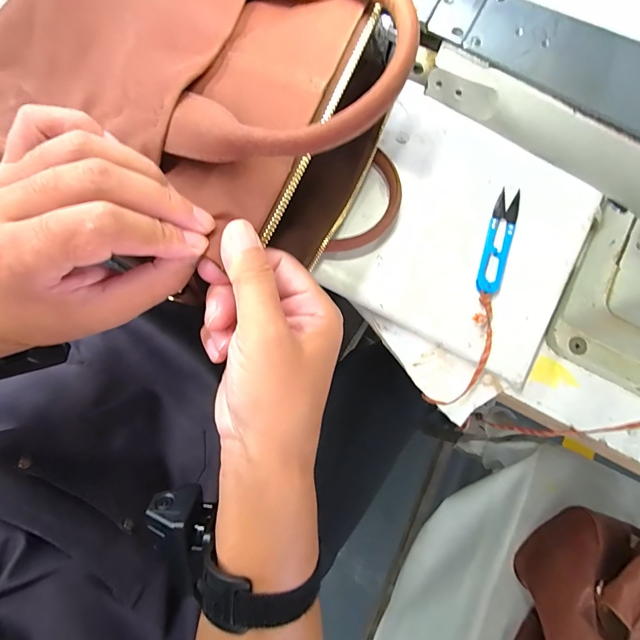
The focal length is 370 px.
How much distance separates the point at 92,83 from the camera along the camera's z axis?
8.72 inches

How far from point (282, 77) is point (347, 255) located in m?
0.146

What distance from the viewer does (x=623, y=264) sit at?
0.896ft

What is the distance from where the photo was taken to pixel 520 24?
0.652ft

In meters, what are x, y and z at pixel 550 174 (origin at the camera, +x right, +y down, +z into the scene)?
(0.203, -0.128, 0.323)

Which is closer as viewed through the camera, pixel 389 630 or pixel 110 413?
pixel 110 413

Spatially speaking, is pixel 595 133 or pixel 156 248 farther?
pixel 595 133

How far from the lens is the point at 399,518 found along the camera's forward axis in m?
0.951

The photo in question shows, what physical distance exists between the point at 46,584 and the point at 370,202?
1.268 ft

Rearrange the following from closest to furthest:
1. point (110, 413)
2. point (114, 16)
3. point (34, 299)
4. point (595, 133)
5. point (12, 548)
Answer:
point (34, 299)
point (595, 133)
point (114, 16)
point (12, 548)
point (110, 413)

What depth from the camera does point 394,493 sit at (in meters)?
1.012

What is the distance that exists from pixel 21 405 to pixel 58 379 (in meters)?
0.038

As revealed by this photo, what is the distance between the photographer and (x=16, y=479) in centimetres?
29.1

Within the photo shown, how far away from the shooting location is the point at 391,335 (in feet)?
1.077

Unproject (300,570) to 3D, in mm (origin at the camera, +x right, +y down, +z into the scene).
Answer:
(-11, 143, 210)

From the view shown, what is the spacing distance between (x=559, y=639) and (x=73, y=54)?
2.111ft

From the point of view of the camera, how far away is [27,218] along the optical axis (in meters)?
0.150

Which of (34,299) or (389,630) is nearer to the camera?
(34,299)

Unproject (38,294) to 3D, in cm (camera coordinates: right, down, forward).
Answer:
(-12.7, -1.1, 16.5)

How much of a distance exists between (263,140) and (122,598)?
1.138ft

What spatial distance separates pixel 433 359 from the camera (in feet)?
1.061

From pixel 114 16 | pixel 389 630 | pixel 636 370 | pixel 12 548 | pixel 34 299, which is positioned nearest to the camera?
pixel 34 299

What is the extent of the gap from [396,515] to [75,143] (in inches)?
41.05
